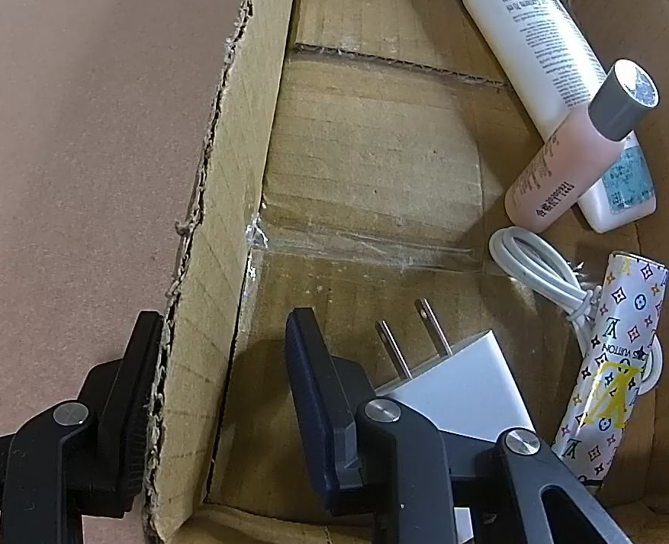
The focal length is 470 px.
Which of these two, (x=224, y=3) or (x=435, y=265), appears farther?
(x=224, y=3)

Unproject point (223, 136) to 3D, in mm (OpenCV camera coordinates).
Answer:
(-22, -27, 91)

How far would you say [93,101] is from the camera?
0.154 metres

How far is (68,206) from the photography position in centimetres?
13.9

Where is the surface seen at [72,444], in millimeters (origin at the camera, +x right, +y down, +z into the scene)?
(-43, 32, 69)

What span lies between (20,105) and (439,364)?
0.177m

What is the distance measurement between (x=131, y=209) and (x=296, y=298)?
0.062 metres

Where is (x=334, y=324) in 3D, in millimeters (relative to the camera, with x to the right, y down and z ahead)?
(0, 15, 137)

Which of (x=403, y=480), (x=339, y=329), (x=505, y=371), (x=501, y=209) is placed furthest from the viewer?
(x=501, y=209)

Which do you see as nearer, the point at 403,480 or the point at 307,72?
the point at 403,480

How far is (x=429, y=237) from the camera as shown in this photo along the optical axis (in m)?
0.152

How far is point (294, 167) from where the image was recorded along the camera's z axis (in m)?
0.154

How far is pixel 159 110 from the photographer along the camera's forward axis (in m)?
0.157

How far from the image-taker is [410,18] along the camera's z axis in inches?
7.24

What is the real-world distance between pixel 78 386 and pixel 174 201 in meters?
0.068

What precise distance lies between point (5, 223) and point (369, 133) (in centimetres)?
13.4

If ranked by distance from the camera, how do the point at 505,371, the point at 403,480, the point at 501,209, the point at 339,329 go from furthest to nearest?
the point at 501,209 → the point at 339,329 → the point at 505,371 → the point at 403,480

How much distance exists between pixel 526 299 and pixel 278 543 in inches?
4.11

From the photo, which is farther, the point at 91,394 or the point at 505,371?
the point at 505,371

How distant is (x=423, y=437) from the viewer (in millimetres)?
80

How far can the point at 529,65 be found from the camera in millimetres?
155

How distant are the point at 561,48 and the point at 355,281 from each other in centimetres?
12.1

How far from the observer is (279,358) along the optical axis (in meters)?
0.131
